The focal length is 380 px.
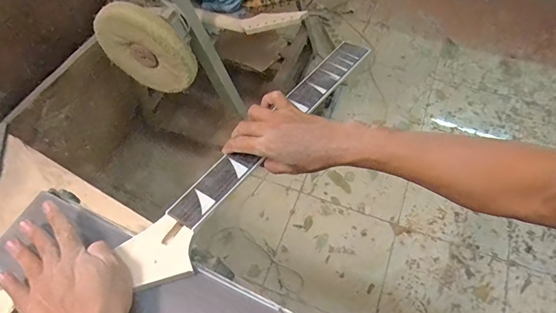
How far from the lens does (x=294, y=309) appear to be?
1.314m

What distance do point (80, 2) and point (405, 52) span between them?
55.39 inches

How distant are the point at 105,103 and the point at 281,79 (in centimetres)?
75.0

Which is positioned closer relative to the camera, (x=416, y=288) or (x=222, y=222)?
(x=416, y=288)

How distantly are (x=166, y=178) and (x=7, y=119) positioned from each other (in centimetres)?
66.3

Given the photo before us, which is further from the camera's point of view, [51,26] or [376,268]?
[376,268]

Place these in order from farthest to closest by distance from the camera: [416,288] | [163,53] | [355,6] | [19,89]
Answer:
[355,6]
[416,288]
[19,89]
[163,53]

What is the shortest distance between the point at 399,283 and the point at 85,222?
115.6 centimetres

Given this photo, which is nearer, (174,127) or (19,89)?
(19,89)

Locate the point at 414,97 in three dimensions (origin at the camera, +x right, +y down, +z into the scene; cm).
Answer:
(61.6, -26.7, 172.5)

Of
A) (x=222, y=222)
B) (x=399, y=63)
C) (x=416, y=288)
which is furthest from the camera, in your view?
(x=399, y=63)

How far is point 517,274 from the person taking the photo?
1.301 m

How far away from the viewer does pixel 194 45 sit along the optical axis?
43.10 inches

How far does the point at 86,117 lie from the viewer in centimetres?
147.7

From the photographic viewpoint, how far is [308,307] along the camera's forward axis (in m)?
1.318

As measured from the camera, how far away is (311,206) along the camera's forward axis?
1503 mm

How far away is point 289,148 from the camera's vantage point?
459mm

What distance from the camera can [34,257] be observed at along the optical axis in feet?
1.405

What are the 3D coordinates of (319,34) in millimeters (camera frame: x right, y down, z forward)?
(208, -608, 1907)

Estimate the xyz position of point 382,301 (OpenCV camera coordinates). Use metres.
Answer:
(0.361, 0.501, 1.318)

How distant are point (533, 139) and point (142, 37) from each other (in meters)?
1.606

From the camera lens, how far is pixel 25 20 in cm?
104.5

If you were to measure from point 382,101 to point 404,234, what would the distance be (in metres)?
0.630
